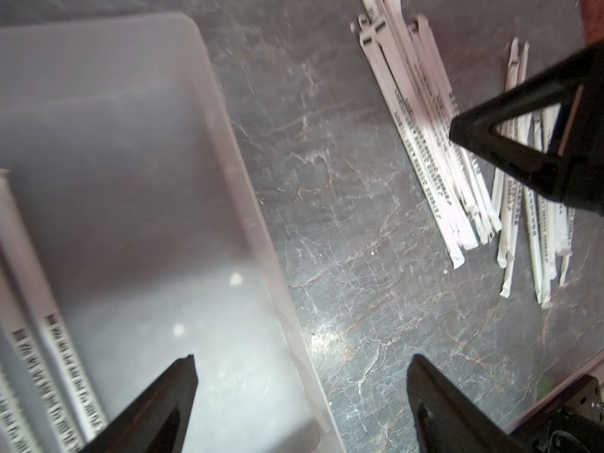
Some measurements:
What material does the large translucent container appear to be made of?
The container appears to be made of plastic.
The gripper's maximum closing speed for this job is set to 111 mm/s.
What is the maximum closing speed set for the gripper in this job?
The gripper's maximum closing speed is set to 111 mm/s.
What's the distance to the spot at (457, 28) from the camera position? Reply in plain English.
Somewhere near 0.300 meters.
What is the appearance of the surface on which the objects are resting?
The objects are resting on a dark grey surface with a pale, marble-like veined pattern.
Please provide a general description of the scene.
A large translucent container on the left holds several long, thin white items with dark printing. To its right, two groups of similar slender items lie on a dark surface. Black gripper parts are visible at the edges of the view.
